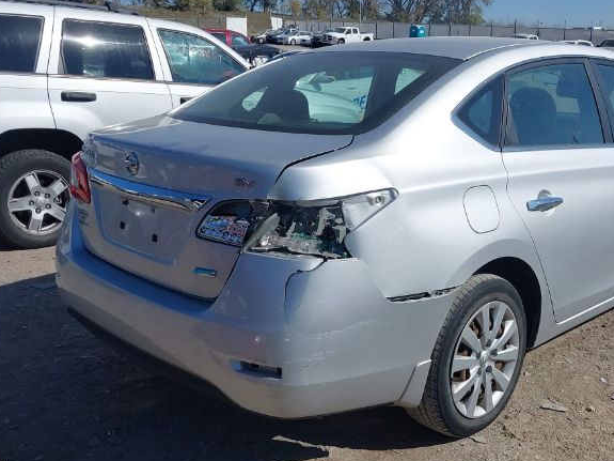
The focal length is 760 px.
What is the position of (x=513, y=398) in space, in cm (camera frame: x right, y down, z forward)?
(103, 83, 376)

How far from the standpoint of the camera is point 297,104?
359 cm

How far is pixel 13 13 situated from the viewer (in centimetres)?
621

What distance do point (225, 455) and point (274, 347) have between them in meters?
0.86

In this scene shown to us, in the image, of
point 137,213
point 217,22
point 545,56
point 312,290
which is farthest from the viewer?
point 217,22

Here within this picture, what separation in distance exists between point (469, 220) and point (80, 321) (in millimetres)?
1791

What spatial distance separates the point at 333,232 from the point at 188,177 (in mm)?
620

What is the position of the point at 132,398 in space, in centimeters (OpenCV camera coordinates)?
(-84, 81, 373)

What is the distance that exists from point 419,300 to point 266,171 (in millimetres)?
753

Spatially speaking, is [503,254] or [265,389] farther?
[503,254]

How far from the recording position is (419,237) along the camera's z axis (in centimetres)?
288

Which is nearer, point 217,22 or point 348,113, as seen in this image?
point 348,113

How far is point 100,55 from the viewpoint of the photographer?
660 cm

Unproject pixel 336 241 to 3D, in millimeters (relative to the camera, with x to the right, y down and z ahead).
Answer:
(106, 38, 2707)

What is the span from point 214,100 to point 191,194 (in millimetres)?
1205

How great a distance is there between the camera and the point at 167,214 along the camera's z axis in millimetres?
2998

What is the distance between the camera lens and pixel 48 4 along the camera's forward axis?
6534mm

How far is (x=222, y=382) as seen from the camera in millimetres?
2795

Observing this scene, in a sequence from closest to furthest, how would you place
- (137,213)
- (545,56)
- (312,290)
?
(312,290) → (137,213) → (545,56)

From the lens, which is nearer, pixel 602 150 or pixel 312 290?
pixel 312 290

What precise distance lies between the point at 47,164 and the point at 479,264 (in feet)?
13.7

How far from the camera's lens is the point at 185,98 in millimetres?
6976

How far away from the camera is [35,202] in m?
6.20
